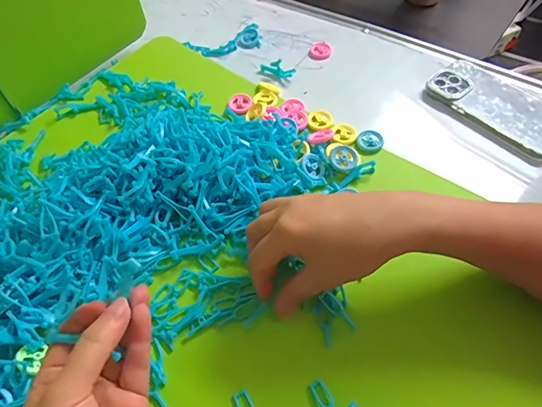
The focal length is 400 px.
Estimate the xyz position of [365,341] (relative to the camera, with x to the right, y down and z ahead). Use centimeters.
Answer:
(7.8, 11.3, 32.7)

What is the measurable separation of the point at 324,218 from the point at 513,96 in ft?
1.144

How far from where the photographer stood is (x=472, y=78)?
0.496 m

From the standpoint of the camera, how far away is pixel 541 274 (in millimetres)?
304

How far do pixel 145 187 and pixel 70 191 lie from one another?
7.2 centimetres

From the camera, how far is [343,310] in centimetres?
33.6

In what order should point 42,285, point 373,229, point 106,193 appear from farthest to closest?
point 106,193 → point 42,285 → point 373,229

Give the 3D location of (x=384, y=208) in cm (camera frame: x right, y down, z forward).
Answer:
(8.0, 0.4, 28.0)

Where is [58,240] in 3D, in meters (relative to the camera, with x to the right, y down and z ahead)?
(-0.191, 0.033, 0.358)

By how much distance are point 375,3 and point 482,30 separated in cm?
42.3

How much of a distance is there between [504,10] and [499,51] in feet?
1.190

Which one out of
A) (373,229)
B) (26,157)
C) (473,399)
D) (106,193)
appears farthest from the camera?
(26,157)

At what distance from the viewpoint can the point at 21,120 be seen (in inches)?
18.55

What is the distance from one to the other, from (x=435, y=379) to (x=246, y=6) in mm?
587

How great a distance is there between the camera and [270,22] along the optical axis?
61.0cm

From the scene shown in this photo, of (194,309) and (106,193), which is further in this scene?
(106,193)

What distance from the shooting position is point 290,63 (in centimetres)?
55.1

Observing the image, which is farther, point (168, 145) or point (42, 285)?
point (168, 145)

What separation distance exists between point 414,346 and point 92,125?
417mm

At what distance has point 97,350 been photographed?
0.227 metres

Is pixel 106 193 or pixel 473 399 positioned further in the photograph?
pixel 106 193

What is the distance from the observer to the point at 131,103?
0.482 metres

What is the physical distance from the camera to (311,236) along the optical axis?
287mm
